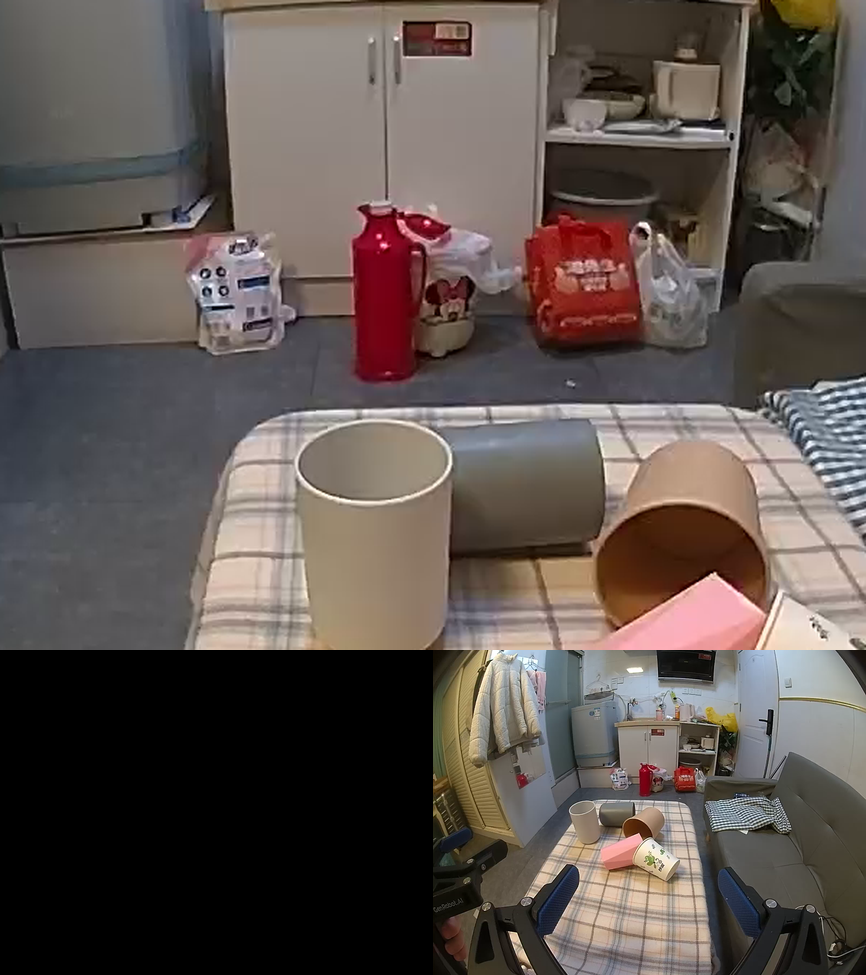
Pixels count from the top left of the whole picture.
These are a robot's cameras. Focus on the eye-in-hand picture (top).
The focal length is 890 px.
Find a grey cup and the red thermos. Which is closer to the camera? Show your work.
Grey cup: pixel (526, 489), depth ~ 47.5 cm
Red thermos: pixel (383, 292), depth ~ 174.4 cm
Depths: 47.5 < 174.4
Closer to the camera: grey cup
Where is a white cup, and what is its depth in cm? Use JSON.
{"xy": [373, 538], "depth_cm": 38.7}
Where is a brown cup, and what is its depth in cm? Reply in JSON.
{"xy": [681, 535], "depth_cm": 48.5}
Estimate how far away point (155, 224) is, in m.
1.901
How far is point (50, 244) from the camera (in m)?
1.911
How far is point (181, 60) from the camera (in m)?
1.781
